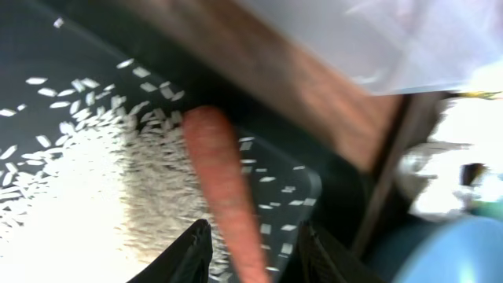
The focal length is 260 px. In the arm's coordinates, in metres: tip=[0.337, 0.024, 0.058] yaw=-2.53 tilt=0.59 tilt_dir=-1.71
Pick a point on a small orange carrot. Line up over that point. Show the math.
Small orange carrot: at (224, 188)
Spot straight below the gripper: (218, 203)
Offset right in the picture: about 0.002 m
Offset up in the picture: about 0.008 m
Picture right, in the arm's axes = (cos(yaw), sin(yaw)) = (cos(-2.53), sin(-2.53)) = (-0.819, -0.574)
Picture up, in the arm's axes = (-sin(yaw), cos(yaw)) = (0.574, -0.819)
Move = offset right * picture right + offset up * picture up = 0.002 * (-0.819, -0.574) + 0.008 * (0.574, -0.819) = (0.003, -0.008) m
Target = tip + move = (0.337, 0.024) + (0.003, -0.008) = (0.340, 0.016) m
Length of the move = sqrt(0.003^2 + (-0.008)^2) = 0.009 m
Lined up before the move (within 0.02 m)? 0.009 < 0.02, so yes
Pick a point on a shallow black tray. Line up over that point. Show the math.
Shallow black tray: at (302, 179)
Spot straight below the gripper: (218, 203)
Offset right in the picture: about 0.070 m
Offset up in the picture: about 0.004 m
Picture right, in the arm's axes = (cos(yaw), sin(yaw)) = (cos(-2.53), sin(-2.53)) = (-0.819, -0.574)
Picture up, in the arm's axes = (-sin(yaw), cos(yaw)) = (0.574, -0.819)
Move = offset right * picture right + offset up * picture up = 0.070 * (-0.819, -0.574) + 0.004 * (0.574, -0.819) = (-0.055, -0.043) m
Target = tip + move = (0.337, 0.024) + (-0.055, -0.043) = (0.282, -0.019) m
Length of the move = sqrt((-0.055)^2 + (-0.043)^2) = 0.070 m
Lined up before the move (within 0.02 m)? 0.070 >= 0.02, so no
